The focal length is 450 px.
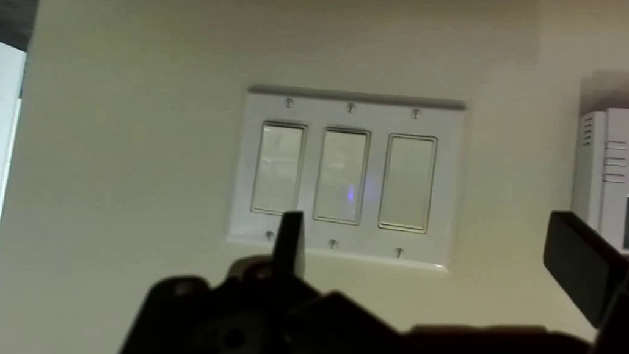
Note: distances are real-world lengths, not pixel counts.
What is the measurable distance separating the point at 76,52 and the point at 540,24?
0.355 m

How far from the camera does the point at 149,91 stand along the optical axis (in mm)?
356

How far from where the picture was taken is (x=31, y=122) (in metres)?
0.371

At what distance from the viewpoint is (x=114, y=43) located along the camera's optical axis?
36.6 cm

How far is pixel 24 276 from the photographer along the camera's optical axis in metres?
0.358

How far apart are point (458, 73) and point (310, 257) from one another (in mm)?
169

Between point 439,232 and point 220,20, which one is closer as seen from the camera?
point 439,232

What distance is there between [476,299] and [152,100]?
0.923ft

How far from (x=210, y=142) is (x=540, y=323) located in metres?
0.268

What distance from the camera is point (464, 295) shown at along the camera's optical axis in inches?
12.04

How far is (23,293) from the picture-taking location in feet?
1.170

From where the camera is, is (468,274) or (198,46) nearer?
(468,274)

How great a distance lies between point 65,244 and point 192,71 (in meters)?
0.164

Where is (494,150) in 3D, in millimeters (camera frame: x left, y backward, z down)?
(-126, -307, -19)

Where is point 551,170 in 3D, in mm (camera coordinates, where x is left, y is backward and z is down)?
(-164, -301, -4)

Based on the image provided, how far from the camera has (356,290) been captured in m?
0.317

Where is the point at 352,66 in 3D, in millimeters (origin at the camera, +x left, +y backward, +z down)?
(-28, -328, -81)

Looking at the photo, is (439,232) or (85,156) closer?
(439,232)

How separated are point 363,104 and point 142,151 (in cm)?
17.2

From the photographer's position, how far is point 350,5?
0.333 metres

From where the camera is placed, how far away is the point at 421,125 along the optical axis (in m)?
0.313
